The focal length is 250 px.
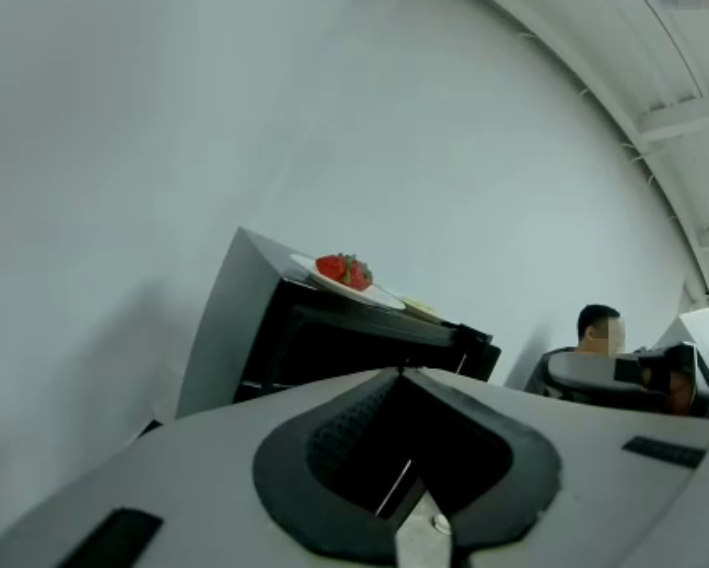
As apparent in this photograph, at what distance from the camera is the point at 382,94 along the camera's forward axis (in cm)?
88.6

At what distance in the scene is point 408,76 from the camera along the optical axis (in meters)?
0.880

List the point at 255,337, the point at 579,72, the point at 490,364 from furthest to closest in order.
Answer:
1. the point at 579,72
2. the point at 490,364
3. the point at 255,337

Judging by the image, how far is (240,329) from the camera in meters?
0.277

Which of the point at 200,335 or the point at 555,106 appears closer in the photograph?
the point at 200,335

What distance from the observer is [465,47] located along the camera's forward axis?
873 millimetres

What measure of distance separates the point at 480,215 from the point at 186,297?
50.21 inches

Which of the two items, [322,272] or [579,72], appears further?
[579,72]

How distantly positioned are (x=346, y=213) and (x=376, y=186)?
165mm

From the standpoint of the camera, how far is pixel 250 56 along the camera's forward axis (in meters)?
0.748

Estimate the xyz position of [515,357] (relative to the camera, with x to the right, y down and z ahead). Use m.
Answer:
(0.879, 0.443, 1.235)

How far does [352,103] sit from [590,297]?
6.019 feet

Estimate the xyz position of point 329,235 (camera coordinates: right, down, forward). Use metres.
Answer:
(-0.099, -0.185, 0.967)

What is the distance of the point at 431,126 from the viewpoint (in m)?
0.939

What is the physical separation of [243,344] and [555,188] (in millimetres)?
1601

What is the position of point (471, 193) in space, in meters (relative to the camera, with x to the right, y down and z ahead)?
(0.532, -0.409, 1.020)

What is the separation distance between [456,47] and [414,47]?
0.816 ft

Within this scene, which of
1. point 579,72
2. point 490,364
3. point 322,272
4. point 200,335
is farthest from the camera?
point 579,72

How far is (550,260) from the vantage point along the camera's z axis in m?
1.156

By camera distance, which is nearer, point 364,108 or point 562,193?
point 364,108

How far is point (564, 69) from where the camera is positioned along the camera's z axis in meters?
0.935

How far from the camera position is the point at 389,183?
3.164ft

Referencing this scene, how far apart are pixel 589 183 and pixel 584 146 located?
0.252 m
